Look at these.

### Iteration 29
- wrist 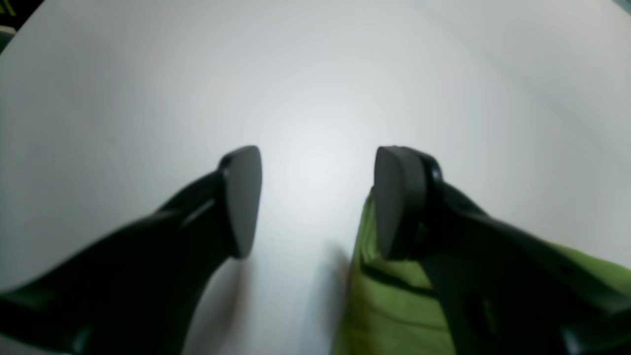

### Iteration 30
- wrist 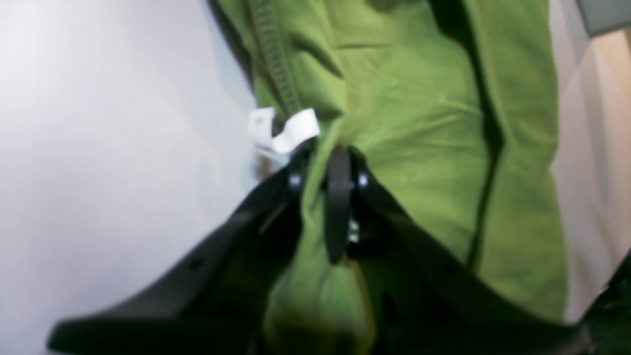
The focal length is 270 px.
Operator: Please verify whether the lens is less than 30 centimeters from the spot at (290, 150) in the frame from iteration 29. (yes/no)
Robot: yes
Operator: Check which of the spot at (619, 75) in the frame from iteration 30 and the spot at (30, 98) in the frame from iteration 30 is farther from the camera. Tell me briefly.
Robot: Looks like the spot at (619, 75) in the frame from iteration 30.
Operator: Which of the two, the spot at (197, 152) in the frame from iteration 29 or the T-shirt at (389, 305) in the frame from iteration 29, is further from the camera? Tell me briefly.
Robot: The spot at (197, 152) in the frame from iteration 29 is the farther one.
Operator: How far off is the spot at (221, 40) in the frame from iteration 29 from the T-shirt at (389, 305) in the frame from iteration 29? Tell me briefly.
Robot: Looks like 25.4 centimeters.
